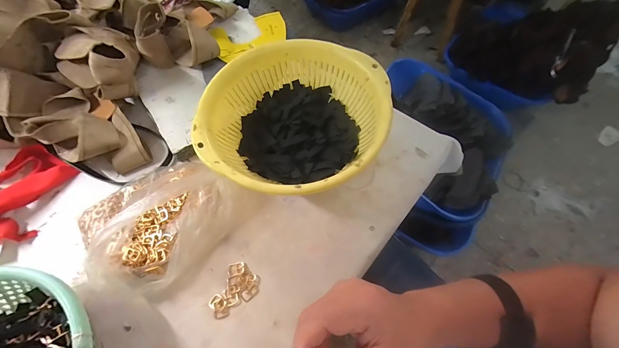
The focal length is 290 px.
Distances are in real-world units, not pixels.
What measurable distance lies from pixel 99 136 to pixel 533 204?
3.830ft

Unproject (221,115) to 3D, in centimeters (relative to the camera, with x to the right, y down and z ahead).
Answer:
(-14.3, -9.5, 46.4)

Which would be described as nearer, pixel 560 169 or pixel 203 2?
pixel 203 2

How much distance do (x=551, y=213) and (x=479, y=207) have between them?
1.178ft

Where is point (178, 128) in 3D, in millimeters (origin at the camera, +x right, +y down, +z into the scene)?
(-237, -81, 516)

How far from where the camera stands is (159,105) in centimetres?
53.8

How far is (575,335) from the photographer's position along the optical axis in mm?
265

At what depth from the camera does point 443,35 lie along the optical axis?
1.13 metres

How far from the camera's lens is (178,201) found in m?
0.47

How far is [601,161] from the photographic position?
817mm

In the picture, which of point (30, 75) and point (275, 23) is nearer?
point (30, 75)

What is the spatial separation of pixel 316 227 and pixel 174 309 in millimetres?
231

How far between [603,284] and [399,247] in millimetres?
297

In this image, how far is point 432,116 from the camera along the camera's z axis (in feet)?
2.93

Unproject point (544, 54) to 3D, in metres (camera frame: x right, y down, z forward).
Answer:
(0.630, -0.320, 0.767)

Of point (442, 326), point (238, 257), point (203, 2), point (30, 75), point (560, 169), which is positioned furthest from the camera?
point (560, 169)

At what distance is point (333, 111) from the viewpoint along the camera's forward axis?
51.1cm

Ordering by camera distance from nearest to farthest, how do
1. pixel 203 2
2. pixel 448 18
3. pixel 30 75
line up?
pixel 30 75, pixel 203 2, pixel 448 18

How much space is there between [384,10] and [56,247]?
1.48m

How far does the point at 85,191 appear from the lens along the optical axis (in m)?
0.50

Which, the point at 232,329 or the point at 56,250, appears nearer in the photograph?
the point at 232,329

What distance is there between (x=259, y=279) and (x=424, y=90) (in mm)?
878

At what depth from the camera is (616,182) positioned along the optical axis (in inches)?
32.10
